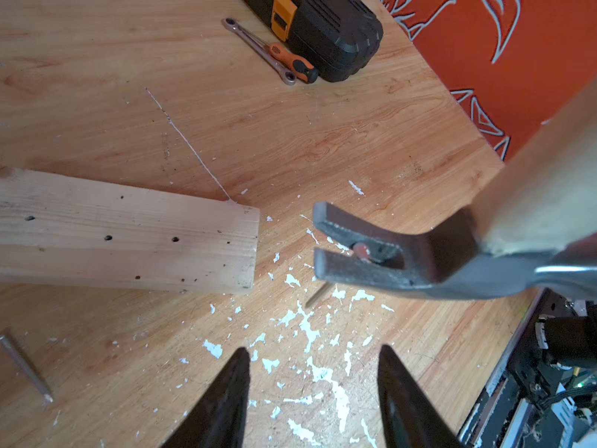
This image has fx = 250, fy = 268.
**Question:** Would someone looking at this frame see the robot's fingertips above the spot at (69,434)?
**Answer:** Yes.

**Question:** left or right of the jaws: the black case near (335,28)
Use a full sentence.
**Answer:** Compared with the jaws, the black case near (335,28) is off to the right.

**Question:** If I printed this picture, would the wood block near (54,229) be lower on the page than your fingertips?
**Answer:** No.

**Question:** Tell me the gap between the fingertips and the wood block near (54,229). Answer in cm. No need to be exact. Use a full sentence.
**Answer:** Measured from the fingertips, the wood block near (54,229) is 23cm away.

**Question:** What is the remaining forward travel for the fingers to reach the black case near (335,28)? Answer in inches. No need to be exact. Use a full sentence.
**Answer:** The forward offset of the black case near (335,28) from the gripper's fingertips along the tool axis is 16in.

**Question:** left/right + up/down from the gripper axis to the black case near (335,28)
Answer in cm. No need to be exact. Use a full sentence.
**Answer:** To line the gripper up with the black case near (335,28) in its own frame, it should move 3cm right and 15cm up.

